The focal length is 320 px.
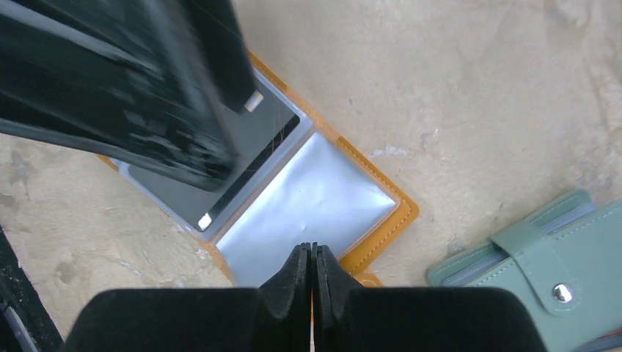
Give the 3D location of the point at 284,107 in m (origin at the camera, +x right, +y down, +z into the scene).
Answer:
(-0.017, -0.039, 0.174)

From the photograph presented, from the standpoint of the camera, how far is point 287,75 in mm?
183

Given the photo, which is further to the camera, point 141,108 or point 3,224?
point 3,224

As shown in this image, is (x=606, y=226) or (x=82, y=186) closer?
(x=606, y=226)

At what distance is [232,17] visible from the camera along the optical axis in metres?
0.11

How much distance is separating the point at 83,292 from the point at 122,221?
0.05 meters

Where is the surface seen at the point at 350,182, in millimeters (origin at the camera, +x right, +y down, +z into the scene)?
(18, 2, 169)

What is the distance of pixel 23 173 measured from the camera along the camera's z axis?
19.0 cm

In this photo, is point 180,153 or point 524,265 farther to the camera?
point 524,265

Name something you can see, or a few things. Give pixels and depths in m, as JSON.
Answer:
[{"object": "pale sleeve", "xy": [308, 202], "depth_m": 0.174}, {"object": "green wallet", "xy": [542, 256], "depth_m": 0.163}]

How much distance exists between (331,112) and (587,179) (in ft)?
0.52

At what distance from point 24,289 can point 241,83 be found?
205 mm

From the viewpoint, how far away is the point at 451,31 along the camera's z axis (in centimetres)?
18.0

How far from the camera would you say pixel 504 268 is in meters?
0.16

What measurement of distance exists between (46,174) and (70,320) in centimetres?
9.3

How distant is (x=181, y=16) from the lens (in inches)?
2.46

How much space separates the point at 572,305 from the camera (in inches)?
6.26

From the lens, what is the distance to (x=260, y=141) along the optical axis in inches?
6.90
